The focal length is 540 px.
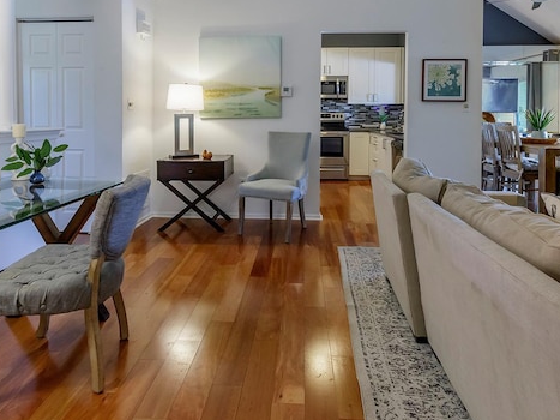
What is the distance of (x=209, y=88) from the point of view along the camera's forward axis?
5.71 meters

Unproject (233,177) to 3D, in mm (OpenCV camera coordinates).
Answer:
(-509, -358, 5883)

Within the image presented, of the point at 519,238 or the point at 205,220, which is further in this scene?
the point at 205,220

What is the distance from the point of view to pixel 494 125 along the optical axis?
6707mm

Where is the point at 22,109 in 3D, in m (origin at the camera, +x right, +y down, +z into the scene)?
(-2.44, -0.95, 5.09)

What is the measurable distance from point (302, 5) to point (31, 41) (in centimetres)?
268

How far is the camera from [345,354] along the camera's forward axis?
251cm

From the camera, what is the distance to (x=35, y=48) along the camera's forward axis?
503 centimetres

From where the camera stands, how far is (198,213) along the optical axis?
5.34 meters

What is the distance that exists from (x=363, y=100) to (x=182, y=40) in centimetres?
443

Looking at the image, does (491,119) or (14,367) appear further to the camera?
(491,119)

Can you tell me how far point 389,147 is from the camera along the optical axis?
7.96 metres

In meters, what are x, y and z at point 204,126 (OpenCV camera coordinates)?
(-0.81, -0.89, 5.81)

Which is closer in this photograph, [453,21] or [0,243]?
[0,243]

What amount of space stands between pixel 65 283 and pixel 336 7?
4.47 metres

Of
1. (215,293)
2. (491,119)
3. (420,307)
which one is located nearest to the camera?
(420,307)

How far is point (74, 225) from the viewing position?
301cm

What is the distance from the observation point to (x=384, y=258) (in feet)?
11.4

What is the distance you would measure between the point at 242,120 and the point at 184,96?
741mm

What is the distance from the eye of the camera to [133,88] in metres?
5.20

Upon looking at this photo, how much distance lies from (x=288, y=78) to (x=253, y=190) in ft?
4.71

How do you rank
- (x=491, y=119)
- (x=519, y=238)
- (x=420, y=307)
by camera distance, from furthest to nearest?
(x=491, y=119)
(x=420, y=307)
(x=519, y=238)

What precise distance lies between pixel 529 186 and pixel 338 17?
3.12m
